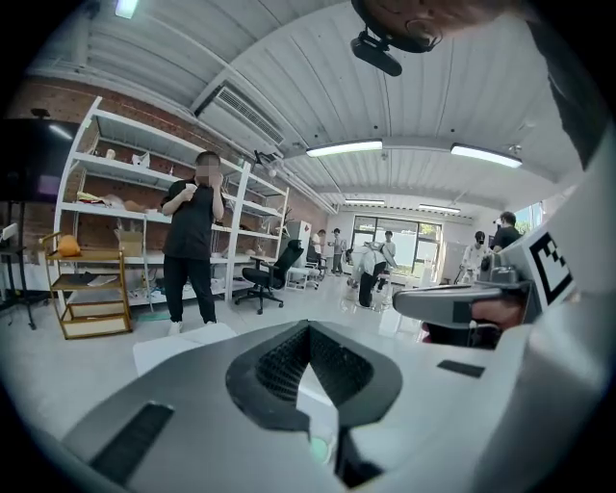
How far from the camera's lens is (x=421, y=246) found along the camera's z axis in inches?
181.80

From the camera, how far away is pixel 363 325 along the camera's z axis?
1.77 metres

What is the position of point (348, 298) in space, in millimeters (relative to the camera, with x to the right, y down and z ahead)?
(880, 1018, 2830)

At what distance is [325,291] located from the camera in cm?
318.7

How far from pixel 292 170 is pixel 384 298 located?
13.047 feet

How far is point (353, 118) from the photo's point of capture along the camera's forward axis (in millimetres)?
1634

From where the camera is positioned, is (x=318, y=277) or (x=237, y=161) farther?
(x=318, y=277)

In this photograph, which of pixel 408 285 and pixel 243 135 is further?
pixel 408 285

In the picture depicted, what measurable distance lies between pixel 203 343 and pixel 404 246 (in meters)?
6.06

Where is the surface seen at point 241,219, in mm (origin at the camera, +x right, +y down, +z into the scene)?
(-1233, -581, 2588)

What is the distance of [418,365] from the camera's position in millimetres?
951

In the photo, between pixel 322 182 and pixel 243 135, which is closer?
pixel 243 135

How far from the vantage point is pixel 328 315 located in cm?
200.1

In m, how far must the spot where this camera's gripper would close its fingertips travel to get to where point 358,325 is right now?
2.05

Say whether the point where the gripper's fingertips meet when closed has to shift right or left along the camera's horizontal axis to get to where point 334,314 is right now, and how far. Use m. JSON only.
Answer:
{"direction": "right", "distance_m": 0.421}

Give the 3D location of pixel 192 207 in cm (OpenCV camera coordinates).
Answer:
(-81.9, -30.6, 87.3)

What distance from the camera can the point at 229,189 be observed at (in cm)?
225.1

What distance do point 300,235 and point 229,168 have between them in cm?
210.5

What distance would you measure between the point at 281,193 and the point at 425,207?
394.3cm

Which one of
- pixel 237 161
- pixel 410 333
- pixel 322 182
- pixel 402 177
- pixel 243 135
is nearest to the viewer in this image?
pixel 410 333

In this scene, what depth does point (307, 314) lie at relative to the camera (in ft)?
6.41

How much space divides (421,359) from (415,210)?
17.819 ft

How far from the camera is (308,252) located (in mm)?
4011

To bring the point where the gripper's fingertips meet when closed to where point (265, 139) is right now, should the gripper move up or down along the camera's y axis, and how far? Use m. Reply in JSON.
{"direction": "up", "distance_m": 1.911}

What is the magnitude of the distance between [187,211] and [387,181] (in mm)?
4144

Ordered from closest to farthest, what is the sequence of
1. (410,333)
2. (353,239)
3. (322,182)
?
(410,333), (322,182), (353,239)

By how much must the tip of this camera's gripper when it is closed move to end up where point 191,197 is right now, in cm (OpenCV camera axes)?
(-84.1, -42.9, 74.7)
